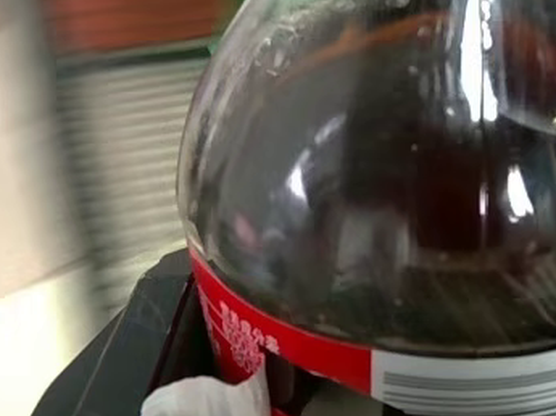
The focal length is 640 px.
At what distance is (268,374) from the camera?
63mm

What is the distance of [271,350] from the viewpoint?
6.2 centimetres

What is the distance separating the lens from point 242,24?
0.234ft

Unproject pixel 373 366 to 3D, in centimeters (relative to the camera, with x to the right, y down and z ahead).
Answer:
(0.9, 1.4, 5.6)

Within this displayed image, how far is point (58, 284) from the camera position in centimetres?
30.3

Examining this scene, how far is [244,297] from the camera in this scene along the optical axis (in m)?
0.062

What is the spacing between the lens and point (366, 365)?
0.185 ft

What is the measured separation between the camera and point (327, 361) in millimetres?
58

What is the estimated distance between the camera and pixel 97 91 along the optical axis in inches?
16.46

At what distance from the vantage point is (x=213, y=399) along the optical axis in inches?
2.66
